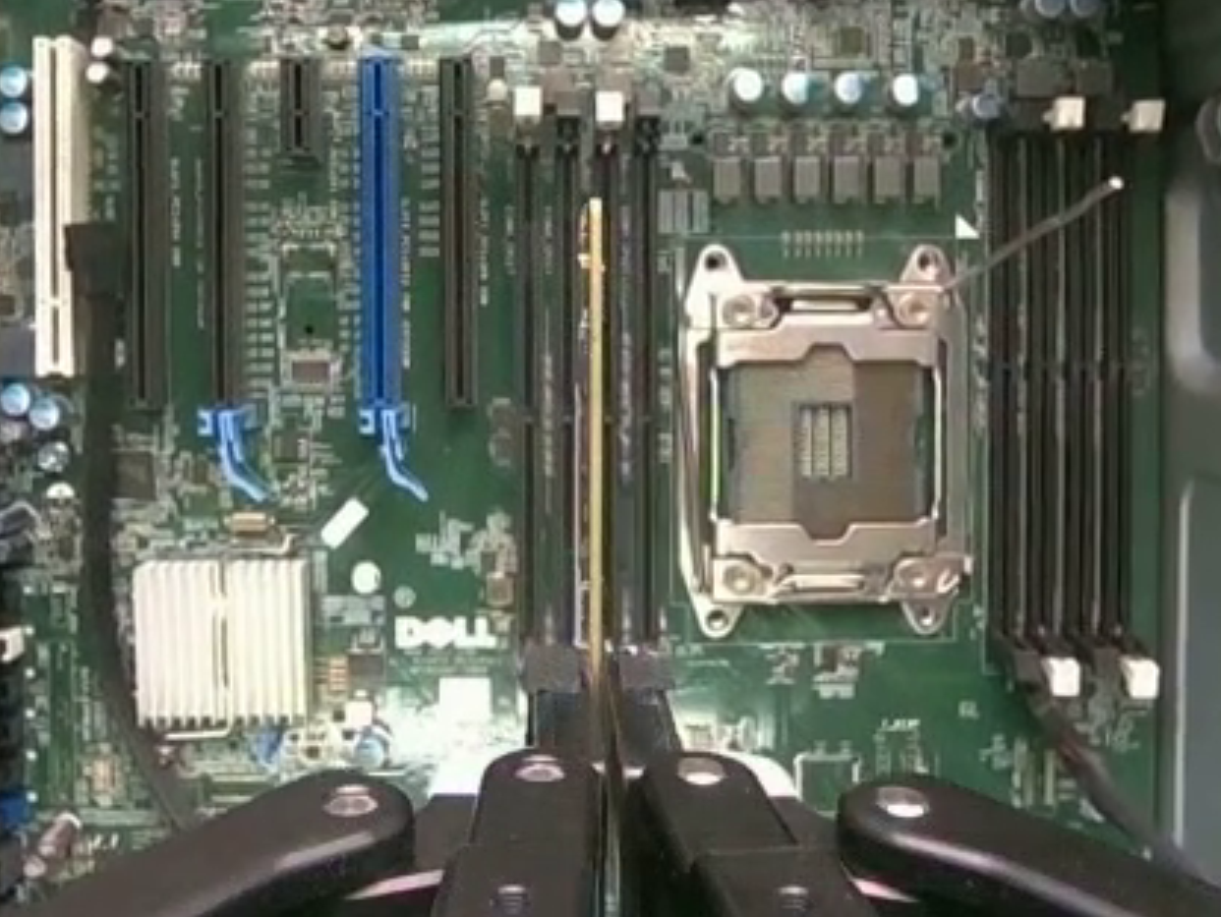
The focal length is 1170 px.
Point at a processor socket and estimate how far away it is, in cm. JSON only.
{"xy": [827, 446], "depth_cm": 30.6}
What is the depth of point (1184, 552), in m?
0.30
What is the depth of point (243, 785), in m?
0.31
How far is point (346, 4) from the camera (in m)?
0.31
